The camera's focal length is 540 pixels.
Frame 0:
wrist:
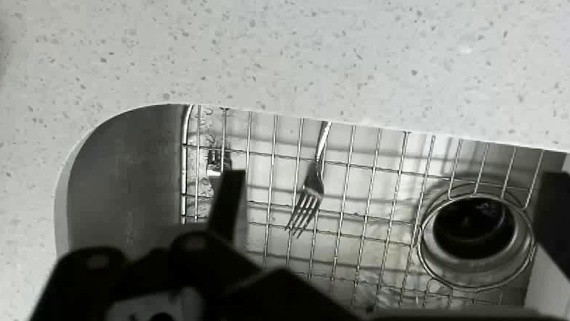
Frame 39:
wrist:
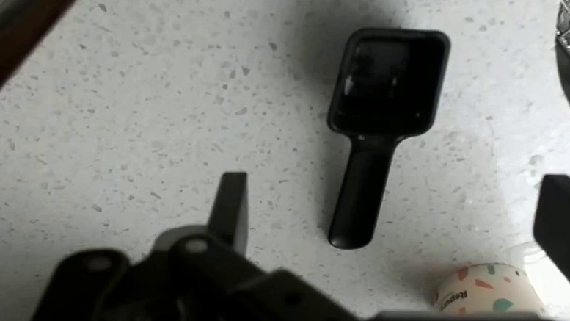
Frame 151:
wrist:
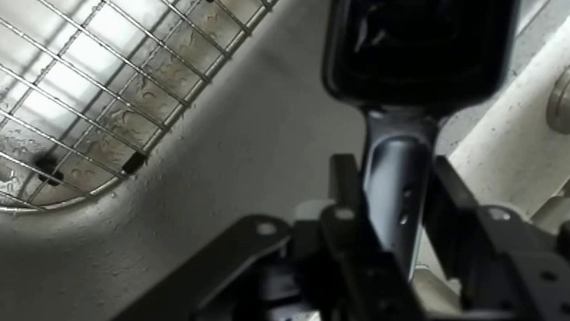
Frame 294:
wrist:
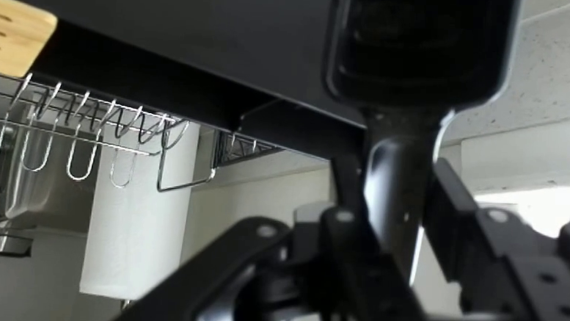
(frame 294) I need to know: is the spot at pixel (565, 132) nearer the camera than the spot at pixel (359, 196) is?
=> No
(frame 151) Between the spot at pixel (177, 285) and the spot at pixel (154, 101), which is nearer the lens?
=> The spot at pixel (177, 285)
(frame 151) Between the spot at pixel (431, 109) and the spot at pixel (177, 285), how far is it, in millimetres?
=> Approximately 79 millimetres
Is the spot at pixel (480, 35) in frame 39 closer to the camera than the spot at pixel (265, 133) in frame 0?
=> Yes
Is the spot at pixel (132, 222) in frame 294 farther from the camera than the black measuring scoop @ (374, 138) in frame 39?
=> Yes
